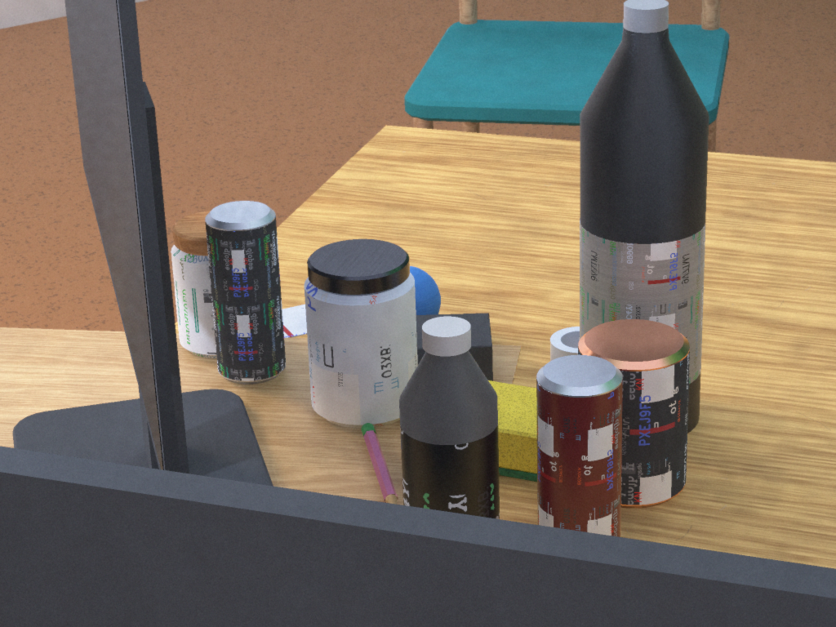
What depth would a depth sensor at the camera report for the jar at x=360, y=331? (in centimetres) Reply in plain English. Measured from the camera, the jar at x=360, y=331 is 136 cm away.
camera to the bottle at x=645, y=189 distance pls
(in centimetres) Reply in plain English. Seen from the camera, the bottle at x=645, y=189 lies at a depth of 129 cm.
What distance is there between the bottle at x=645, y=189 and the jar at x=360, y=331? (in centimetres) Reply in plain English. From the bottle at x=645, y=189 to the jar at x=360, y=331 it is 23 cm.
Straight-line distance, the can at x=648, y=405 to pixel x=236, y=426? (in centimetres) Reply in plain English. Measured point to point, the can at x=648, y=405 and pixel x=236, y=426 are 32 cm apart.
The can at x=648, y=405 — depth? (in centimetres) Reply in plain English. The can at x=648, y=405 lies at roughly 125 cm from the camera.
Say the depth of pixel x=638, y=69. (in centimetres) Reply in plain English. Pixel x=638, y=69 has a depth from the camera of 128 cm.
